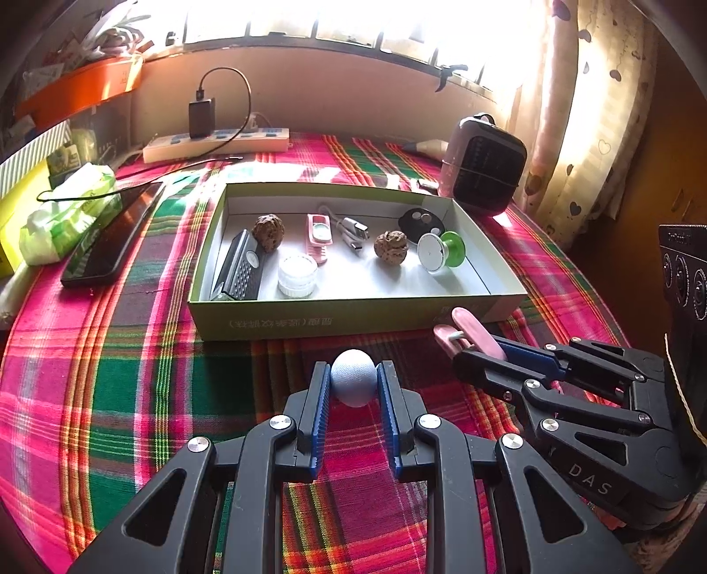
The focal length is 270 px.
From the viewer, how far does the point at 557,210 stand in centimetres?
71.7

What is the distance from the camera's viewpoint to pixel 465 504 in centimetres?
4.5

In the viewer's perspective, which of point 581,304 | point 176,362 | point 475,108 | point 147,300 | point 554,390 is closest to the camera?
point 554,390

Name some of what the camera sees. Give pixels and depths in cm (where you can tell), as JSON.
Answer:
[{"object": "clear jar", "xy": [298, 274]}, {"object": "green spool", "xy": [442, 251], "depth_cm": 21.3}, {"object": "pale egg-shaped ball", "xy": [353, 383], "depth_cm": 10.9}, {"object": "green box", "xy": [309, 322], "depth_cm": 15.3}]

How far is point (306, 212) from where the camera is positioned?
25.5cm

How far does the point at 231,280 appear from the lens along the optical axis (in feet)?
0.48

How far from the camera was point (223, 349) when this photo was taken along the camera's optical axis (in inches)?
5.86

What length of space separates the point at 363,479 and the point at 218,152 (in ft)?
1.48

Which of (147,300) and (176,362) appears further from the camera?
(147,300)

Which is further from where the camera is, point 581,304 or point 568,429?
point 581,304

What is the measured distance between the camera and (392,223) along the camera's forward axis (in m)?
0.28

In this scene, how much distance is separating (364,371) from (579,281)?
412 mm

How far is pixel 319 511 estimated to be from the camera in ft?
0.33

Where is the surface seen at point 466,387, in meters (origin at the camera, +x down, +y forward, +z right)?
(0.058, 0.165, 0.076)

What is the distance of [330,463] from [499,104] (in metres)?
0.83

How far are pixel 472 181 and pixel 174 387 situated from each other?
380 mm

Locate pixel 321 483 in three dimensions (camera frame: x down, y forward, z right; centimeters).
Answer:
(9.0, 11.2, -1.6)

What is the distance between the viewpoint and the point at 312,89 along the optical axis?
43.6 cm
